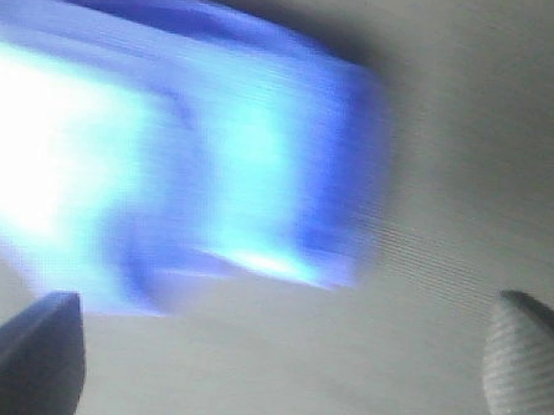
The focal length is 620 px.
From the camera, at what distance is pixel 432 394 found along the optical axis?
0.225 m

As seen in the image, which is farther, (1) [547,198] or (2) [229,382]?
(2) [229,382]

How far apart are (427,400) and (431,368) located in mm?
13

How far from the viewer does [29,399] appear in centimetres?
9.8

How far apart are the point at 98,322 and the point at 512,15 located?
259 mm

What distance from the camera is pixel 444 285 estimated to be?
8.35 inches

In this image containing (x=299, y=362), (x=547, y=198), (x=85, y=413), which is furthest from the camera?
(x=85, y=413)

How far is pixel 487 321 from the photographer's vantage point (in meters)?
0.206

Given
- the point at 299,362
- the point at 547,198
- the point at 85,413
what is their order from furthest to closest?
the point at 85,413
the point at 299,362
the point at 547,198

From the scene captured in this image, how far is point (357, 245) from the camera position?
229 millimetres

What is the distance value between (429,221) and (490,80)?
0.051m

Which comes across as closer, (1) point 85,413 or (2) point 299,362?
(2) point 299,362

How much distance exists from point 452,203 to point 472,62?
0.046 metres

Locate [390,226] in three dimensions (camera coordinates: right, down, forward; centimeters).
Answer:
(4.0, 0.7, 21.9)

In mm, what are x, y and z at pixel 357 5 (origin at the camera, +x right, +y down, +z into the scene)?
(27, -68, 207)

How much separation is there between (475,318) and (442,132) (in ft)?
0.206

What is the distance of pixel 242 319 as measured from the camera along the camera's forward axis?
27.4 cm

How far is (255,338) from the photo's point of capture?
0.892 feet

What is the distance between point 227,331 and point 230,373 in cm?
2.0

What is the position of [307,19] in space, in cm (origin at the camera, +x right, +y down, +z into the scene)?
(1.1, -6.8, 22.0)

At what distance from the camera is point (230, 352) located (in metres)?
0.283

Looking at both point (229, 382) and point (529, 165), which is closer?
point (529, 165)

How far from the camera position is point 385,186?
8.52 inches
